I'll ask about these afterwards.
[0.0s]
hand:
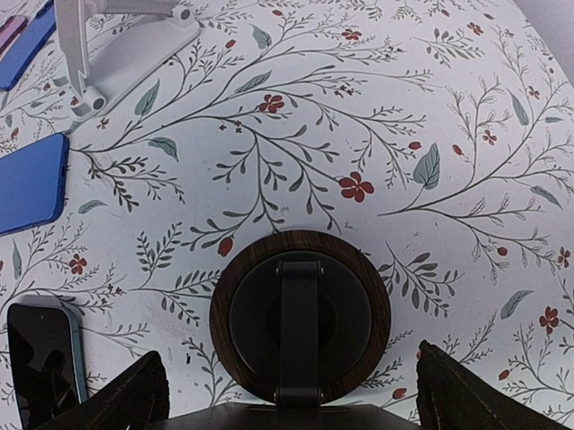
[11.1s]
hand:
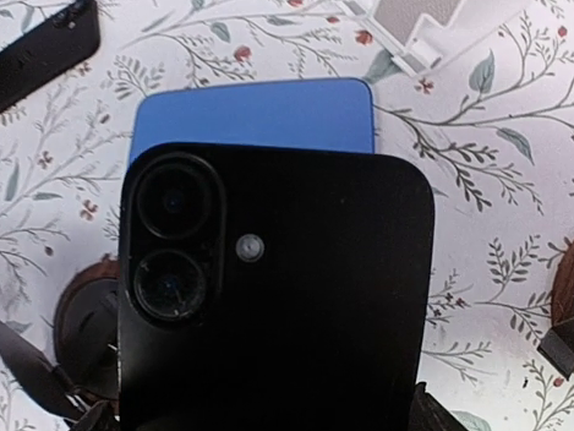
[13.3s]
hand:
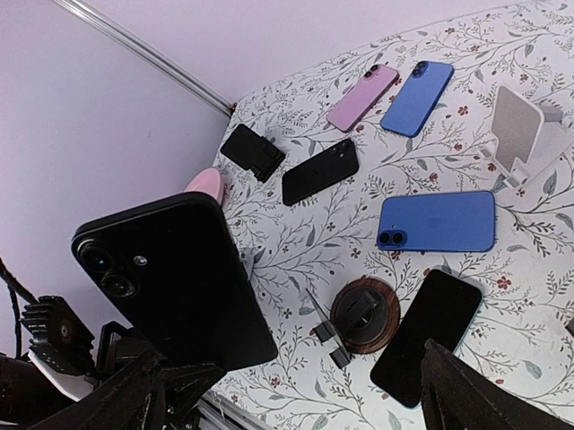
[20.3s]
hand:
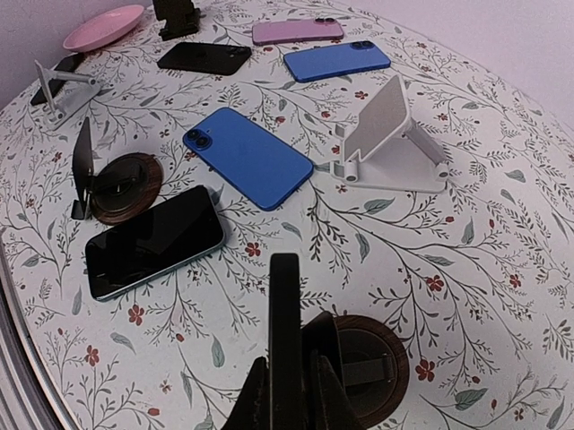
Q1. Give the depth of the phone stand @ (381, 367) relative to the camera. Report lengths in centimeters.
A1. 18.6 cm

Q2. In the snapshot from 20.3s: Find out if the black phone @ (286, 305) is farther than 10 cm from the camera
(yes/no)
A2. No

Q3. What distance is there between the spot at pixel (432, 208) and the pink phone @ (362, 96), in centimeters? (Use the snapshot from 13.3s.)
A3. 25.3 cm

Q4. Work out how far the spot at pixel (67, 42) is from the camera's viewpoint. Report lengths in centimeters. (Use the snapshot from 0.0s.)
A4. 14.9 cm

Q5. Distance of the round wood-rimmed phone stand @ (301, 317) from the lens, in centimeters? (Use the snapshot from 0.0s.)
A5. 12.5 cm

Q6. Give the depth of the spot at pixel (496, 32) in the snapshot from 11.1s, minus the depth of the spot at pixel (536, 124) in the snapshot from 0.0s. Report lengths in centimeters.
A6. 4.2 cm

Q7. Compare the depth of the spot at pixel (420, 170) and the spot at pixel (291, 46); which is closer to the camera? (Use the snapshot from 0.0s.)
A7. The spot at pixel (420, 170)

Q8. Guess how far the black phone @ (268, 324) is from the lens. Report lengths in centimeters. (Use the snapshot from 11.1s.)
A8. 8.5 cm

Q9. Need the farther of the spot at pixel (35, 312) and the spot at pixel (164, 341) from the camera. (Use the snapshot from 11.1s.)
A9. The spot at pixel (35, 312)

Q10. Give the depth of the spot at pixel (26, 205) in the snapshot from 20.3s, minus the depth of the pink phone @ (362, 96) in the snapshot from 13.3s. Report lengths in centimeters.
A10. -18.3 cm

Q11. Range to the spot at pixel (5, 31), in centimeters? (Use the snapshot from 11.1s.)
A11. 31.8 cm

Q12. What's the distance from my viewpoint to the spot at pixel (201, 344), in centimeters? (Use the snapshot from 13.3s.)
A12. 16.3 cm

